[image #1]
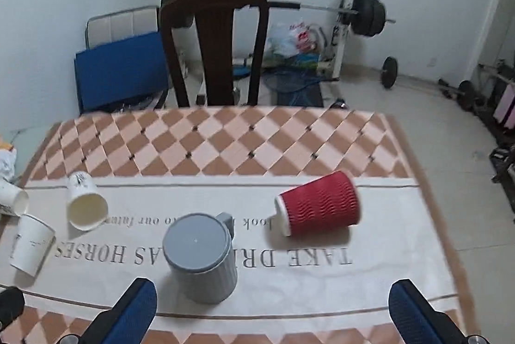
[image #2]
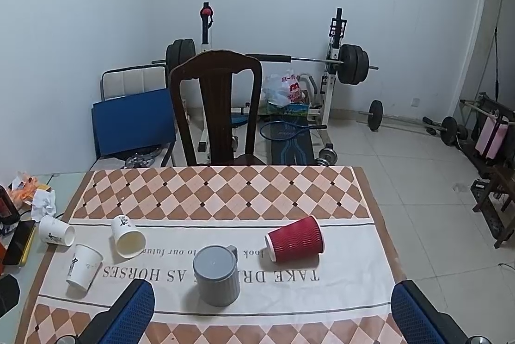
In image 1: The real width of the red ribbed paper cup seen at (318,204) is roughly 0.08 metres.
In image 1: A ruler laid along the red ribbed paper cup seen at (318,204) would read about 0.11 metres.
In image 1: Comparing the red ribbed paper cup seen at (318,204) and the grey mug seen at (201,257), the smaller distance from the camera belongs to the grey mug.
